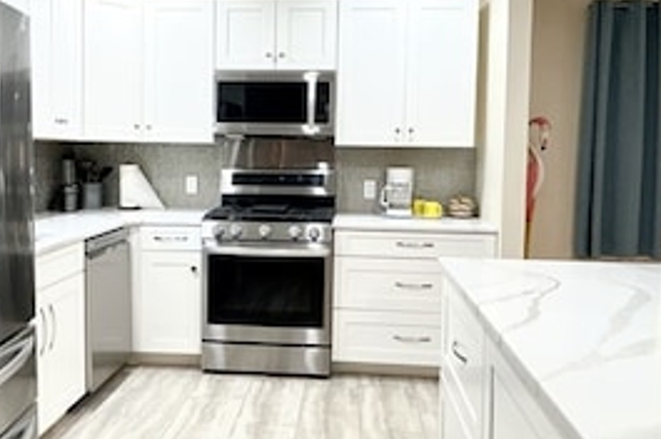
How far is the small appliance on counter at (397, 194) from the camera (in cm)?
406.6
